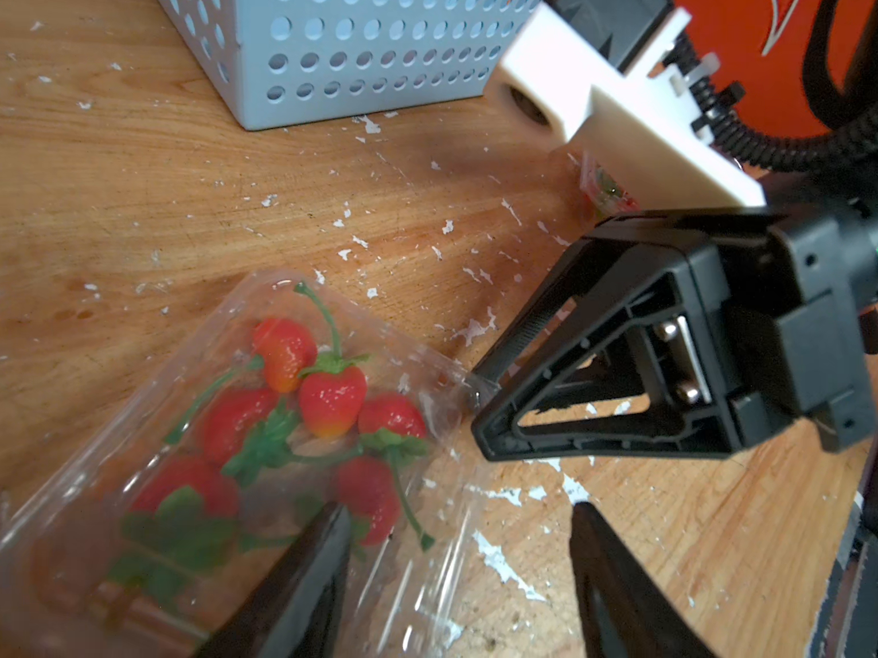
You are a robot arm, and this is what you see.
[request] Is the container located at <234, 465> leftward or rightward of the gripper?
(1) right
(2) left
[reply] 2
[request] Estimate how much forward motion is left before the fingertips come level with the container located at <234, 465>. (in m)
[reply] 0.029 metres.
